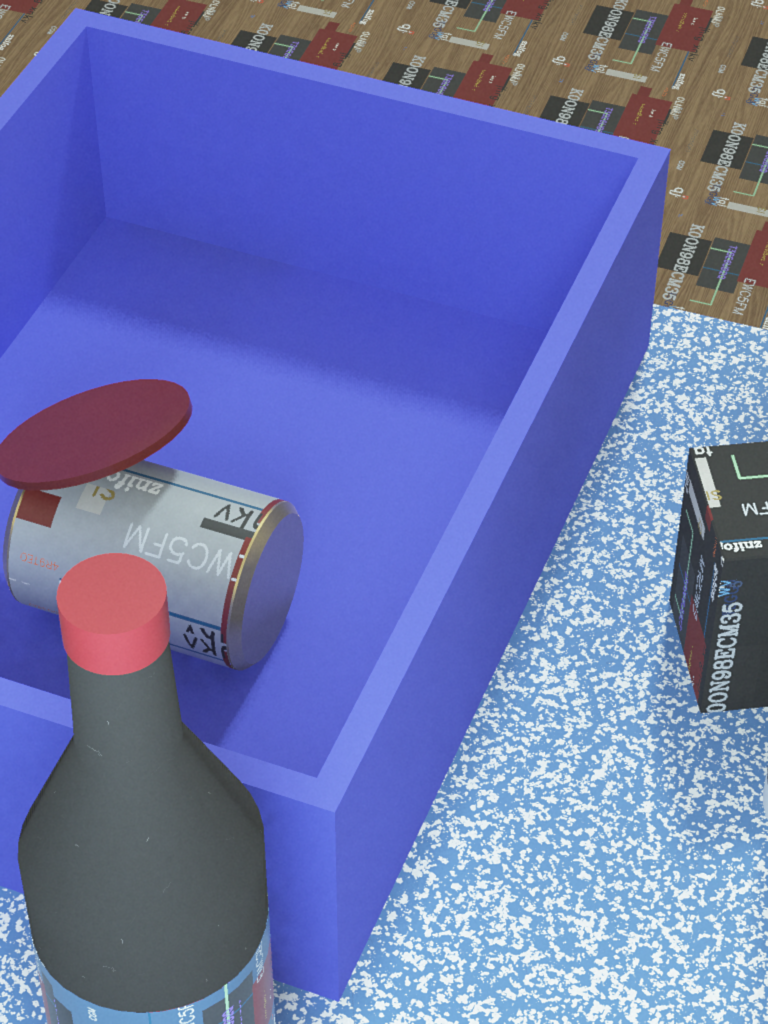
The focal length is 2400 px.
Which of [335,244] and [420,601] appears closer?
[420,601]

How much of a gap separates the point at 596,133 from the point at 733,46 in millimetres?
1618

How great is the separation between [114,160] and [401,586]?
29.4 centimetres

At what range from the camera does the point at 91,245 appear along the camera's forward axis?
48.07 inches

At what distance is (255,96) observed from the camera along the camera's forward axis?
1.14 metres

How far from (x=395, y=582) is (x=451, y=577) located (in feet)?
0.52

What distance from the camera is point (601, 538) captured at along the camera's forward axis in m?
1.08

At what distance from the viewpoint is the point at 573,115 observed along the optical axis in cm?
256.2

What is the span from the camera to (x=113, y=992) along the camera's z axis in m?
0.73

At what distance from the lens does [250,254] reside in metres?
1.22

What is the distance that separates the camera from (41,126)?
44.70 inches

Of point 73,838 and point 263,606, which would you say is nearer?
point 73,838

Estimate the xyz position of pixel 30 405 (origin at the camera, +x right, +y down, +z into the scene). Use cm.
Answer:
(-16.8, -5.1, 113.9)

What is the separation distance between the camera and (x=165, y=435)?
3.225 feet

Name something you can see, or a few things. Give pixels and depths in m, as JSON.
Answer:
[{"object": "bottle", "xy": [141, 832], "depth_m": 0.698}]

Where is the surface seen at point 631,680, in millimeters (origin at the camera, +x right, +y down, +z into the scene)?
(106, 72, 1026)

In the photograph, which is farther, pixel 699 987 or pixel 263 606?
pixel 263 606

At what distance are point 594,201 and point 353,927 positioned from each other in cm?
37.9
